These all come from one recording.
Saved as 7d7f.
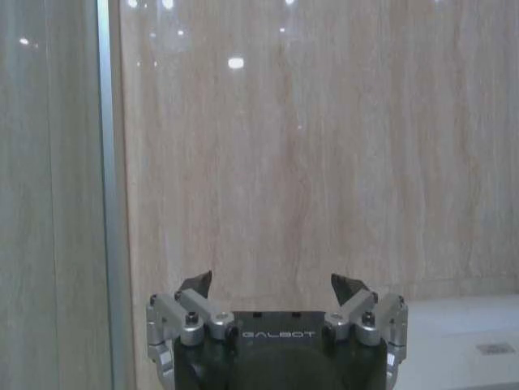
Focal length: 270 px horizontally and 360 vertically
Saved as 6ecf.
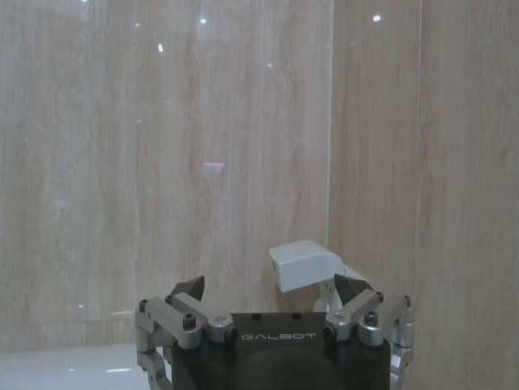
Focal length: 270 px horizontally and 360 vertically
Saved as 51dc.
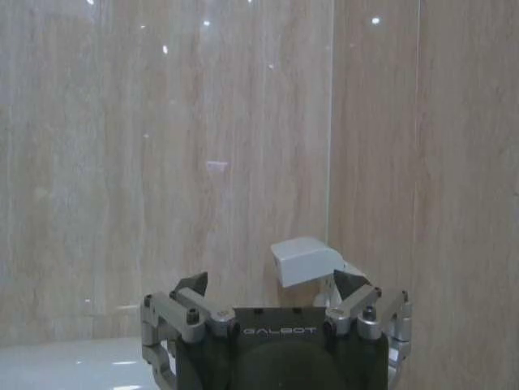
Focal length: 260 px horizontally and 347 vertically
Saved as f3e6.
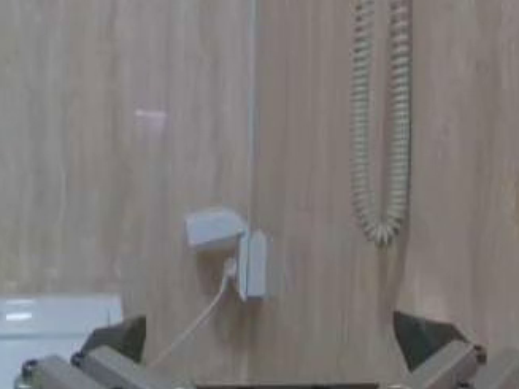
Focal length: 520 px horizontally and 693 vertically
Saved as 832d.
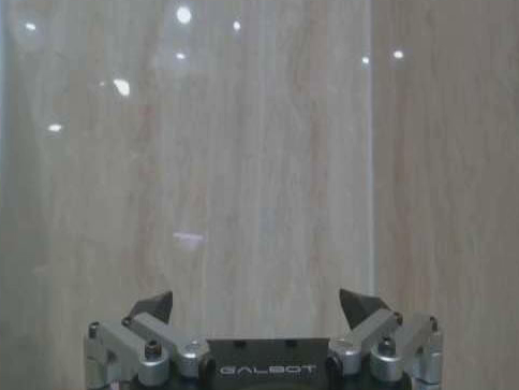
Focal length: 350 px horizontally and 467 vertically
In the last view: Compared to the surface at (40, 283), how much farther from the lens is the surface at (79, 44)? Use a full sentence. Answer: The camera's distance to the surface at (79, 44) is greater than its distance to the surface at (40, 283) by 5.3 centimetres.
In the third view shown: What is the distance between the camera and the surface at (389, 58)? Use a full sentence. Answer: Looking through the camera, the surface at (389, 58) is about 39.8 centimetres away.
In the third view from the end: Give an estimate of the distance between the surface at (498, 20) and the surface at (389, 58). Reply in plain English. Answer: Straight-line distance, the surface at (498, 20) to the surface at (389, 58): 15.5 centimetres.
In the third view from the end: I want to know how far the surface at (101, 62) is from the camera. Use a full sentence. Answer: The surface at (101, 62) appears at a camera distance of 49.3 centimetres.
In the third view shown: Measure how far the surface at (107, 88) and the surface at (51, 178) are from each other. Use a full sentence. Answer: The surface at (107, 88) and the surface at (51, 178) sit about 15.8 centimetres from each other.
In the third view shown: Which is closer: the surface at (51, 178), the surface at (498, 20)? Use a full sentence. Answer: Of the surface at (51, 178) and the surface at (498, 20), the one in front from the camera's view is the surface at (498, 20).
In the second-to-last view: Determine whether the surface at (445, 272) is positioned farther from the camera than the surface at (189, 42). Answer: No
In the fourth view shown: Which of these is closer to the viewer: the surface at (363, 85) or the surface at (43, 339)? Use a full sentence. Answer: Between the surface at (363, 85) and the surface at (43, 339), the one more in the foreground is the surface at (363, 85).
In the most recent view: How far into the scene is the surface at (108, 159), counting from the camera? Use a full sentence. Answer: The estimated depth of the surface at (108, 159) from the camera is 37.5 centimetres.
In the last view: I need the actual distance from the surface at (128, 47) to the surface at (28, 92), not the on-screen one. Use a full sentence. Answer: The distance separating the surface at (128, 47) and the surface at (28, 92) is roughly 11.5 centimetres.
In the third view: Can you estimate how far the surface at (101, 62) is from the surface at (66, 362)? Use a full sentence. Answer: Taking depth into account, the surface at (66, 362) and the surface at (101, 62) are 41.2 centimetres apart.
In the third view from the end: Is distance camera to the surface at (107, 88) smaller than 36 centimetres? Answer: No
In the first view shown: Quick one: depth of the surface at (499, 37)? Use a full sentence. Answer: The image puts the surface at (499, 37) at a depth of 59.4 centimetres.
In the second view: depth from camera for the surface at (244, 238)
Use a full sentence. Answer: The surface at (244, 238) sits 53.2 centimetres from the camera.
